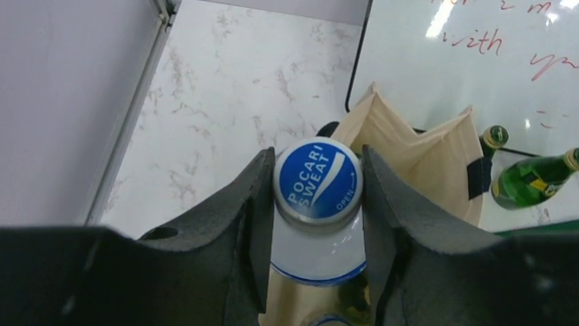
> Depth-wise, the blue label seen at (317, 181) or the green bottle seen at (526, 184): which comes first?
The blue label.
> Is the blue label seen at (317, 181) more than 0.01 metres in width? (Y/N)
Y.
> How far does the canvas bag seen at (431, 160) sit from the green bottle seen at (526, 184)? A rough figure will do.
0.16 metres.
